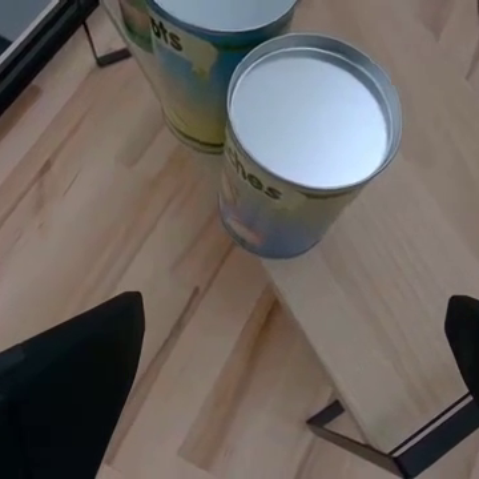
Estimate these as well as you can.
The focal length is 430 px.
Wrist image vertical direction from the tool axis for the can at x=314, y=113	Up
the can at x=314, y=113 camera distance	16cm
